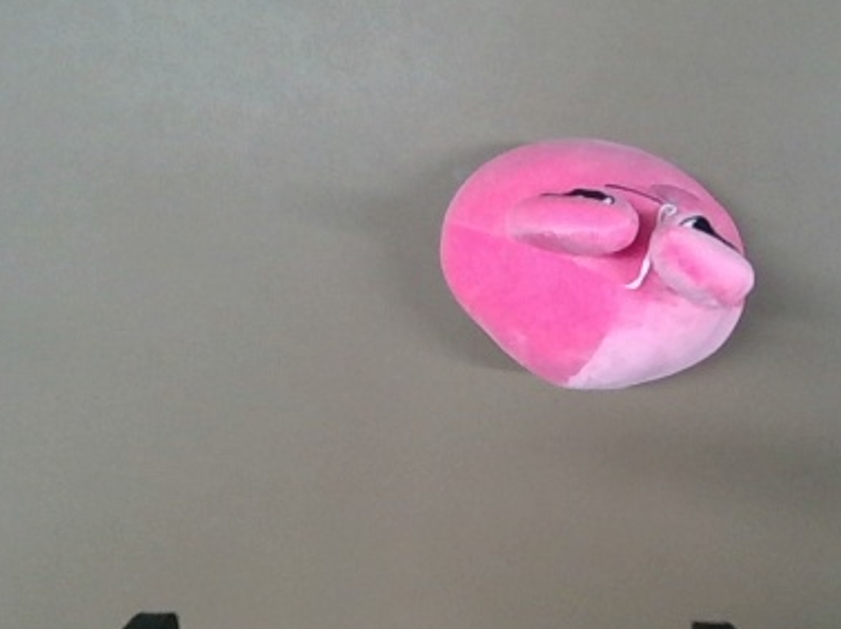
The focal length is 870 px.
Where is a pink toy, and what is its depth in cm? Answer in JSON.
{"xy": [588, 252], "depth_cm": 41.9}
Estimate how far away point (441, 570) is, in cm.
64.5
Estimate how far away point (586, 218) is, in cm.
40.8
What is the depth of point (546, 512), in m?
0.630
